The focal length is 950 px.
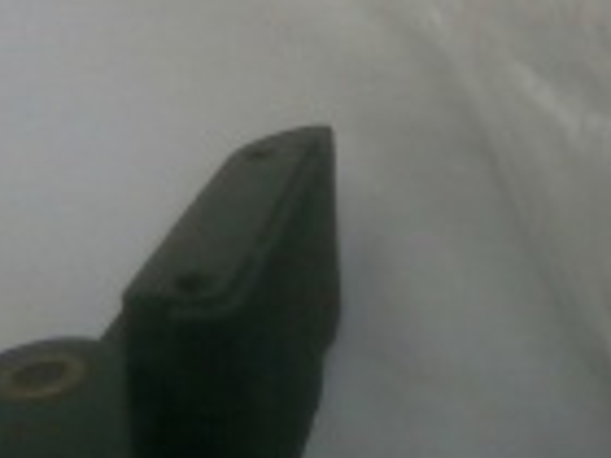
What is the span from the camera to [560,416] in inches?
3.63

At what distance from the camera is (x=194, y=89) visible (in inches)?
3.96

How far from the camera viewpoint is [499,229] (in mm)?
94

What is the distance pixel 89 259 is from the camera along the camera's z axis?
0.10m

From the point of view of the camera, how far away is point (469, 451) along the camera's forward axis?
0.09 m

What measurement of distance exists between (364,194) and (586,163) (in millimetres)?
23

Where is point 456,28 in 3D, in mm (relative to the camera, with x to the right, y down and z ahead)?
(16, -21, 99)

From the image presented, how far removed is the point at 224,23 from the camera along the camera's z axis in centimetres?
10.2

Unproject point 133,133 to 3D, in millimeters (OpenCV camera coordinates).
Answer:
(-17, -10, 101)

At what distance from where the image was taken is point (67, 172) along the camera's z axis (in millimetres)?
108

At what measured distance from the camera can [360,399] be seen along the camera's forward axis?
9.5 cm

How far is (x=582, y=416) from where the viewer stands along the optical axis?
0.09m

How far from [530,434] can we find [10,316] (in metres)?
0.06

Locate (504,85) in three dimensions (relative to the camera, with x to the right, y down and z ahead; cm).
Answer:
(2.1, -1.5, 9.7)
